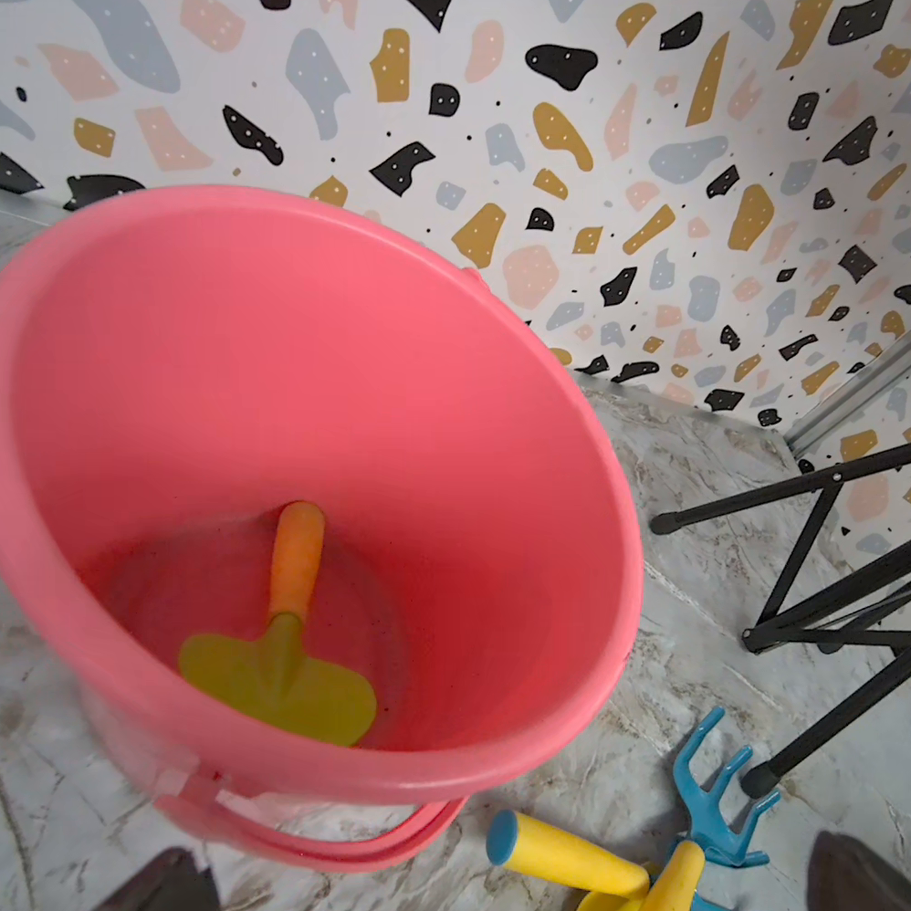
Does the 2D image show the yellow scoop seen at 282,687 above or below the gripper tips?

above

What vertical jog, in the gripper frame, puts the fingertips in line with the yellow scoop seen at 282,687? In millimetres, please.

down 72 mm

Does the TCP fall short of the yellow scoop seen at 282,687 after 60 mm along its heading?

yes

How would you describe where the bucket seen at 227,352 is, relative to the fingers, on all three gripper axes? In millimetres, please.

left 118 mm, up 33 mm, forward 195 mm

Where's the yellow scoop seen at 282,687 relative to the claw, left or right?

left

